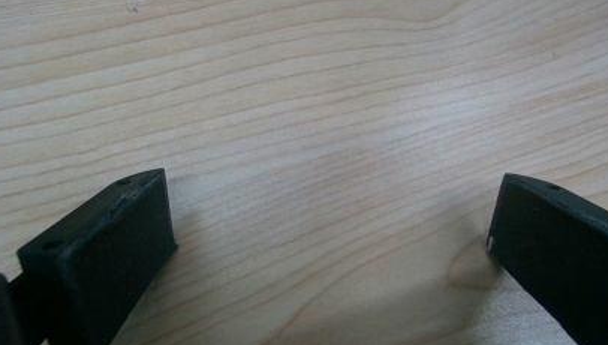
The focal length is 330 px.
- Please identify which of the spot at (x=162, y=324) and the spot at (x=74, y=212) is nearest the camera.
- the spot at (x=74, y=212)
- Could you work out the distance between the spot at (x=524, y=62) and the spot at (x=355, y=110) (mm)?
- 73 millimeters
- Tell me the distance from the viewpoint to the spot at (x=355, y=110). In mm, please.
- 117 millimeters
